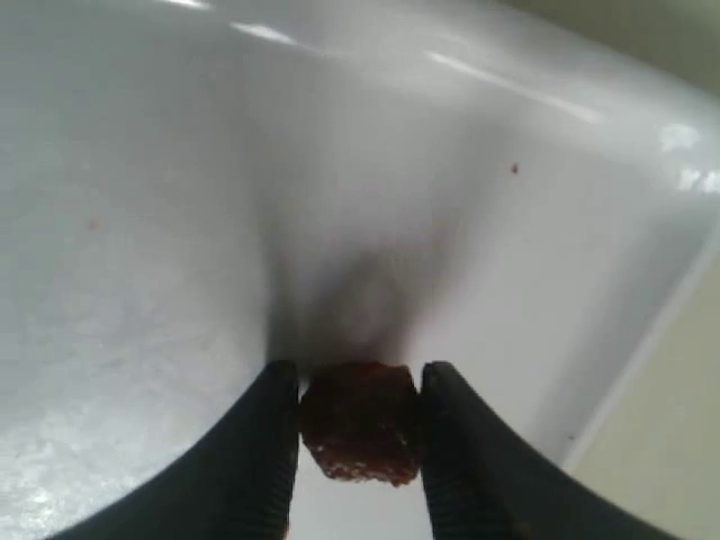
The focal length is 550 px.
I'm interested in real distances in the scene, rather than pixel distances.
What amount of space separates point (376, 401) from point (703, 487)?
192 mm

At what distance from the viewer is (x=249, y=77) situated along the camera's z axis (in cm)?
8.8

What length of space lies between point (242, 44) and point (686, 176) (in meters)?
0.101

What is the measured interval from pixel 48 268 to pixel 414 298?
0.232 feet

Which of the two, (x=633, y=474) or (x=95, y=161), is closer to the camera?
(x=95, y=161)

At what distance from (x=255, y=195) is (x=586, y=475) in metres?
0.158

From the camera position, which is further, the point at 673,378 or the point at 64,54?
the point at 673,378

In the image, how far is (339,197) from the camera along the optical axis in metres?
0.104

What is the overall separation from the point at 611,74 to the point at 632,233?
4.9 centimetres

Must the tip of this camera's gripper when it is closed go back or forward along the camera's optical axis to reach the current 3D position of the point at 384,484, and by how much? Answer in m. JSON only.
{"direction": "forward", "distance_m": 0.031}

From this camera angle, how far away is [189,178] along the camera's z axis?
93 millimetres

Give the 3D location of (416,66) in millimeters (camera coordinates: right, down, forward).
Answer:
(10, -31, 96)

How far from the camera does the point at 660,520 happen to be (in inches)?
8.97

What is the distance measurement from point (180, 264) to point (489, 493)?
0.064 metres

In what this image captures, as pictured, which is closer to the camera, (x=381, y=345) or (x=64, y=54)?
(x=64, y=54)

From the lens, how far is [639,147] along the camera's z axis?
0.386 ft

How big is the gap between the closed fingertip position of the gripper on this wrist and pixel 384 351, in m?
0.013

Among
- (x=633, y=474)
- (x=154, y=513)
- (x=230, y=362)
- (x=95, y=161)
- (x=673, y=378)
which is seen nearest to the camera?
(x=154, y=513)

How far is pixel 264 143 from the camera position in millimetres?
94

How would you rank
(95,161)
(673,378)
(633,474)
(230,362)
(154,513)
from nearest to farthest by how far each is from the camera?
(154,513)
(95,161)
(230,362)
(673,378)
(633,474)

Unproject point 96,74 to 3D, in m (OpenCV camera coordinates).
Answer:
(-0.038, -0.025, 0.081)

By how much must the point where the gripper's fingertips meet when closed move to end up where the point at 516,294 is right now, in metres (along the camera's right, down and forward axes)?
(0.038, -0.021, 0.012)

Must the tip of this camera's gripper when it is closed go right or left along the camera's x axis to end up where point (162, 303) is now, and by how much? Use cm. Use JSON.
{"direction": "left", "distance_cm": 3.6}

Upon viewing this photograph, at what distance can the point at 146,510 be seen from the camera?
6.6 centimetres

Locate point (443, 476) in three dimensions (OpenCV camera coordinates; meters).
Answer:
(0.015, 0.039, 0.096)

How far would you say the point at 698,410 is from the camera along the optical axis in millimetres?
193

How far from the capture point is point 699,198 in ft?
0.425
